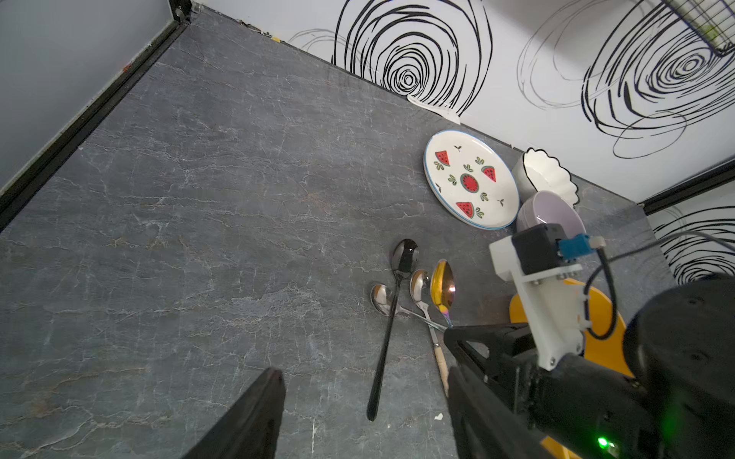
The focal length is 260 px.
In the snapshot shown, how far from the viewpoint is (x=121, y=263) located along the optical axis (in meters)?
0.263

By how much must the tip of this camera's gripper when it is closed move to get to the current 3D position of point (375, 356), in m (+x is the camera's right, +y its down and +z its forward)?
(0.013, 0.089, 0.211)

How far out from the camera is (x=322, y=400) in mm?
271

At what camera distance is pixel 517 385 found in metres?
0.172

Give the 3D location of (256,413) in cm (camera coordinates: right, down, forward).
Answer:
(-3.0, 4.8, 7.2)

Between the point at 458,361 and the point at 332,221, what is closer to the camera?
the point at 458,361

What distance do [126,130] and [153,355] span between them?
261 millimetres

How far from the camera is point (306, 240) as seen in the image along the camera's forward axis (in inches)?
13.31

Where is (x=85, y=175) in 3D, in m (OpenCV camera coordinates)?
(-0.311, -0.059, 0.286)

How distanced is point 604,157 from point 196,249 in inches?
34.21

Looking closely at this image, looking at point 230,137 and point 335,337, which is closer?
point 335,337

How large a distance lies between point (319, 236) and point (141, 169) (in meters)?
0.224

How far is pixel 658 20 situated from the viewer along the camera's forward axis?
1.391 ft

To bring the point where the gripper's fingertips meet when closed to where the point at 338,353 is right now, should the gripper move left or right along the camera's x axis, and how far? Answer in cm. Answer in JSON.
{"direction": "left", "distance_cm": 3.0}

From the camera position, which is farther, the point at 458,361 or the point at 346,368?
the point at 346,368

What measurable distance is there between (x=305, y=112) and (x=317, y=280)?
27.1 cm

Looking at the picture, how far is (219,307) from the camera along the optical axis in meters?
0.275

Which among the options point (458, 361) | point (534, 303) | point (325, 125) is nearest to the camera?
point (534, 303)

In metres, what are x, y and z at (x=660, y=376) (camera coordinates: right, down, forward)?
(0.112, 0.051, 0.097)

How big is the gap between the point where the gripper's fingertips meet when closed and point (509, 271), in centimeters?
15.9

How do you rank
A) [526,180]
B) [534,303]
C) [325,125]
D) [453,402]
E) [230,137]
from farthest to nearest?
[526,180] > [325,125] > [230,137] > [534,303] > [453,402]

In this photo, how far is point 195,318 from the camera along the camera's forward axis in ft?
0.868

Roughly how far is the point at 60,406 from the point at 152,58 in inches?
16.56

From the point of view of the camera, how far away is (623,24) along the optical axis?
0.434m

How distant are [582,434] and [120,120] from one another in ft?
1.740

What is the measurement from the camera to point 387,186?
1.390 feet

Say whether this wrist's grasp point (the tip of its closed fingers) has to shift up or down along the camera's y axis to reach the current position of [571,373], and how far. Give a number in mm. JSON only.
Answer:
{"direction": "down", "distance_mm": 37}
